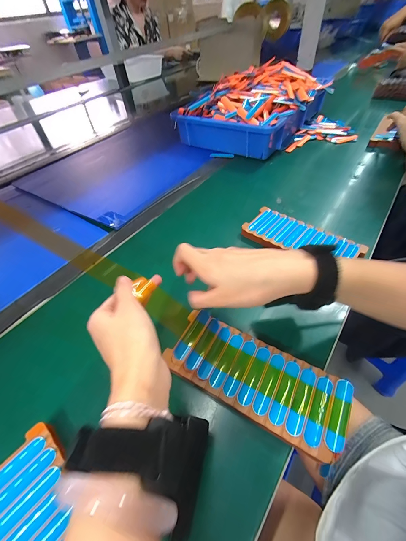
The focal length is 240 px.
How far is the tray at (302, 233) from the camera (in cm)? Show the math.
Edge pixels: (256, 215), (363, 257)
Physical size ≈ 18.1 cm
Apparent size = sqrt((363 - 256)^2 + (257 - 215)^2) = 115 px
Depth = focal length * physical size / apparent size = 240 * 18.1 / 115 = 37.8 cm
